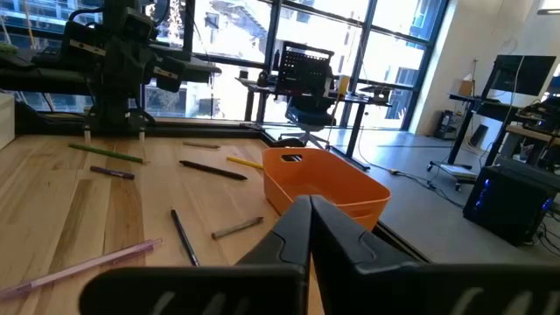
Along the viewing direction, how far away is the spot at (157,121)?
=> 0.754 meters
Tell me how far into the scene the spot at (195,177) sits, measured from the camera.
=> 0.529 meters
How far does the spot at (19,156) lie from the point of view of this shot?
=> 0.486 meters
